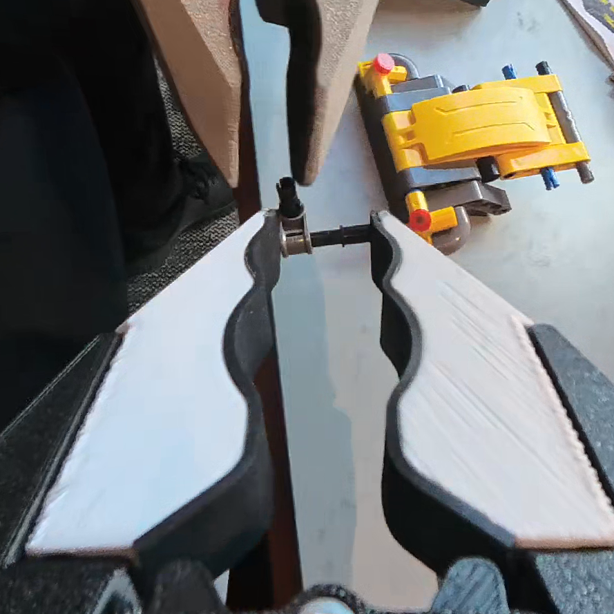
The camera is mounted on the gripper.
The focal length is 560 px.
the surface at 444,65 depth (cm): 24.5
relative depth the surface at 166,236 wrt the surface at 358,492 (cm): 61.4
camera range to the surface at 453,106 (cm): 20.1
